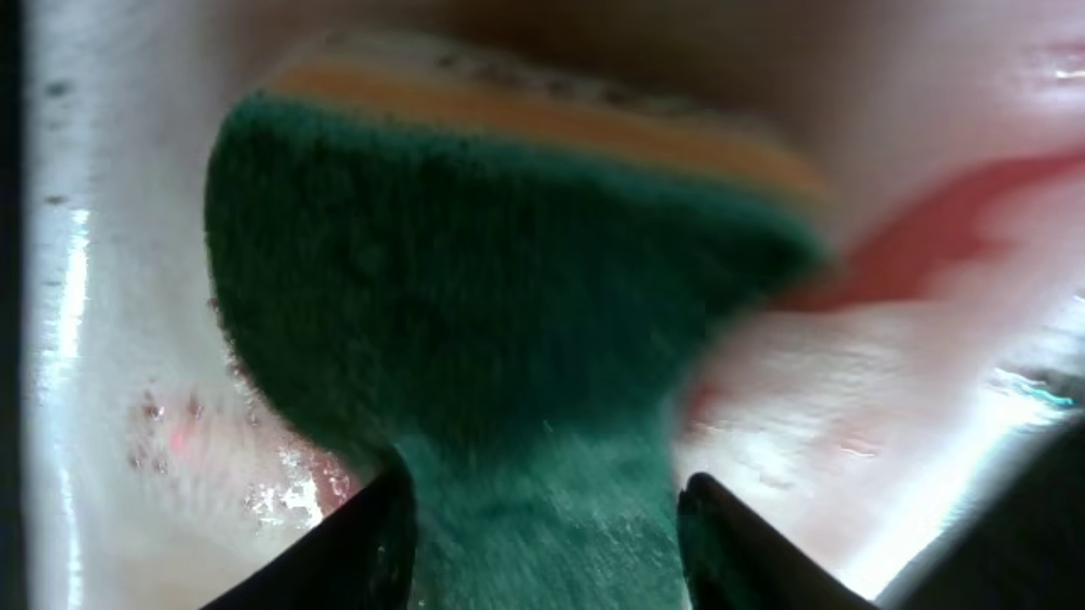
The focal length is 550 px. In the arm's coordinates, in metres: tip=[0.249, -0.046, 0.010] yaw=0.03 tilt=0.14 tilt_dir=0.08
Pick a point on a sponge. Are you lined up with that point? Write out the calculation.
Sponge: pixel (511, 288)
Going straight down, the gripper lands at: (540, 501)
Error right in the image ≈ -0.005 m
Error up in the image ≈ 0.044 m
Image right, in the arm's axes = (cos(yaw), sin(yaw)) = (cos(0.03), sin(0.03)) = (1.000, 0.030)
Image up, in the arm's axes = (-sin(yaw), cos(yaw)) = (-0.030, 1.000)
Move = error right * image right + error up * image up = -0.005 * (1.000, 0.030) + 0.044 * (-0.030, 1.000) = (-0.006, 0.044) m
Target = tip + move = (0.249, -0.046) + (-0.006, 0.044) = (0.243, -0.002) m
Distance to move = sqrt((-0.006)^2 + 0.044^2) = 0.044 m
Lined up (within 0.02 m)? 0.044 >= 0.02, so no
